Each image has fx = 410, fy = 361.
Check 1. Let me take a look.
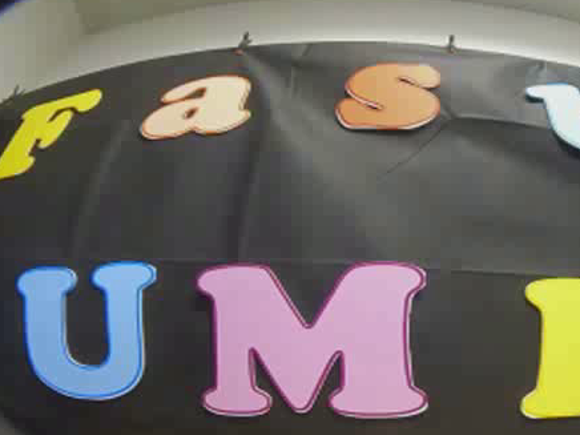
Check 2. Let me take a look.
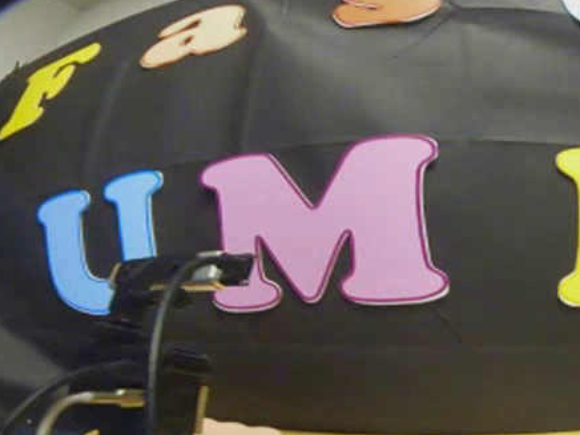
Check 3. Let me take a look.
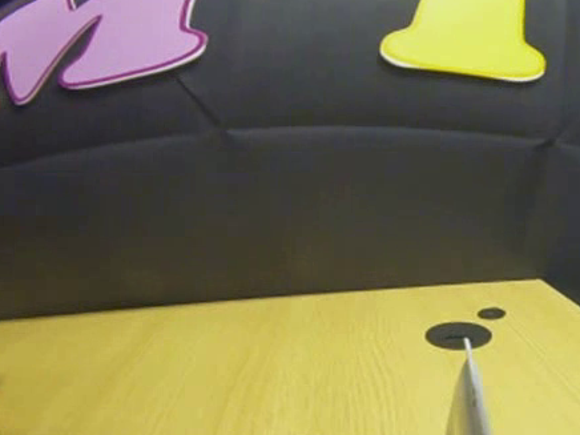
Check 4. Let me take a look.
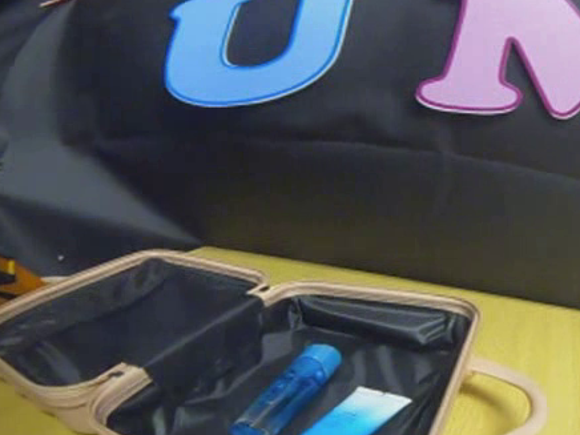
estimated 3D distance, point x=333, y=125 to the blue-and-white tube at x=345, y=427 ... 438 mm.
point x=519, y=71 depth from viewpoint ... 393 mm.
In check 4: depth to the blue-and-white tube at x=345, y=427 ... 283 mm.
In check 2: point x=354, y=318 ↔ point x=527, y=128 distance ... 394 mm.
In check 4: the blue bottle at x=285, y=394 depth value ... 326 mm.
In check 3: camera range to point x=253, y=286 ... 502 mm.
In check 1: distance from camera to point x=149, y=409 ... 628 mm.
